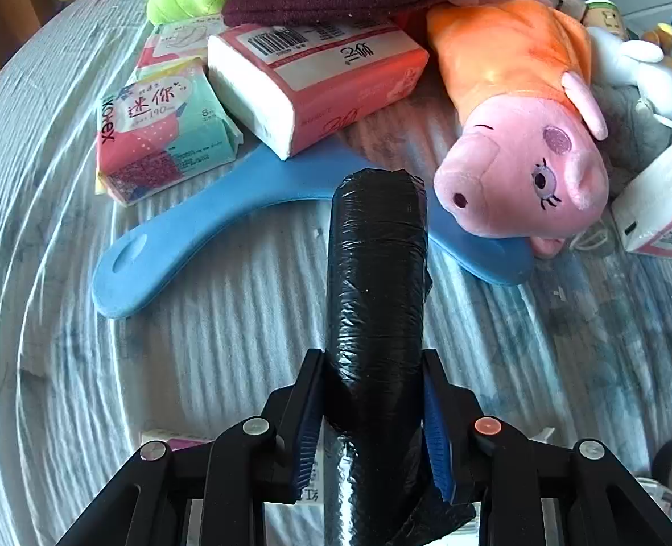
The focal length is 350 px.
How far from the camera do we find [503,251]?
0.186 meters

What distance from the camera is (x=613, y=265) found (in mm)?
200

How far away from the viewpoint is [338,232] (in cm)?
11.6

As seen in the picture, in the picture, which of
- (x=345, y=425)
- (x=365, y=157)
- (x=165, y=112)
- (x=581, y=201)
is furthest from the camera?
(x=365, y=157)

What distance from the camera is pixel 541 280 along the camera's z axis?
195 mm

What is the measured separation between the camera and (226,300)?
187mm

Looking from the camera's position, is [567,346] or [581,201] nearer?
[581,201]

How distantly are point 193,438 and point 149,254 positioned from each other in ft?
0.335

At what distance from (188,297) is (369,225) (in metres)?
0.124

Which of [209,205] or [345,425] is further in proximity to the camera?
[209,205]

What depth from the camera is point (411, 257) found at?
11.1 cm

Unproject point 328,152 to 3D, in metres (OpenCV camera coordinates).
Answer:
(-0.005, -0.072, 0.203)

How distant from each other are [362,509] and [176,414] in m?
0.119

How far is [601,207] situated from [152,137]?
26.0 cm

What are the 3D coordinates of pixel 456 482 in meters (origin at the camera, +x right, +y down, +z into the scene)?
(0.024, 0.044, 0.061)

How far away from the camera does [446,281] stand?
0.632ft

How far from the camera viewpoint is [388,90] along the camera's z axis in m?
0.207

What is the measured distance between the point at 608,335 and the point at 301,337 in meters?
0.202

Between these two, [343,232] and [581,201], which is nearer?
[343,232]

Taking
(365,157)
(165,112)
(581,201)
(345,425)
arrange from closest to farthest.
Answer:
1. (345,425)
2. (581,201)
3. (165,112)
4. (365,157)

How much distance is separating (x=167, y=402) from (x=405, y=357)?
5.40 inches

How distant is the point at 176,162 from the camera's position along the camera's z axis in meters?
0.191

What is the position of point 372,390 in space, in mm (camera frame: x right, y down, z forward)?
(10, 35, 100)
